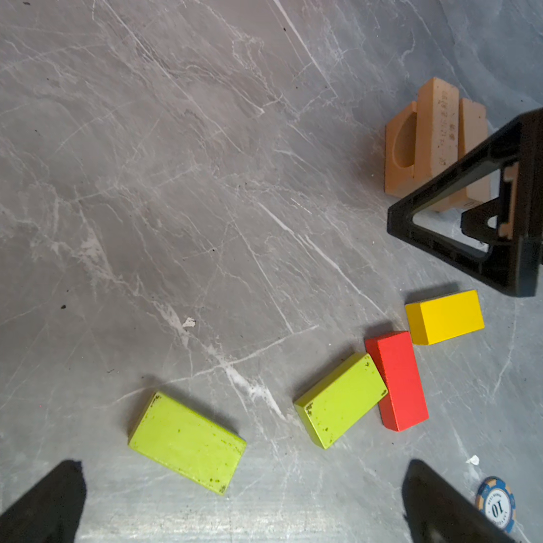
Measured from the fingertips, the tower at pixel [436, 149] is 0.239 m away.
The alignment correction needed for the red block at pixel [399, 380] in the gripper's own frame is 0.112 m right and 0.070 m down.
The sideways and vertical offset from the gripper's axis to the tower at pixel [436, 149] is 0.138 m right and 0.066 m up.
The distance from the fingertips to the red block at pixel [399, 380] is 0.177 m.
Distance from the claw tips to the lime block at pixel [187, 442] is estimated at 0.099 m.
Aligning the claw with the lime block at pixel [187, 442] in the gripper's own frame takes 0.029 m left and 0.065 m down.
